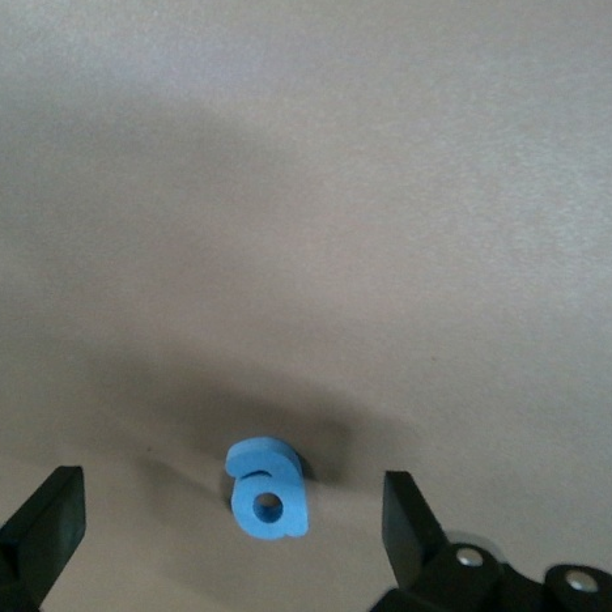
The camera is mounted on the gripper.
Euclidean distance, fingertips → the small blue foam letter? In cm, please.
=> 1.1 cm.
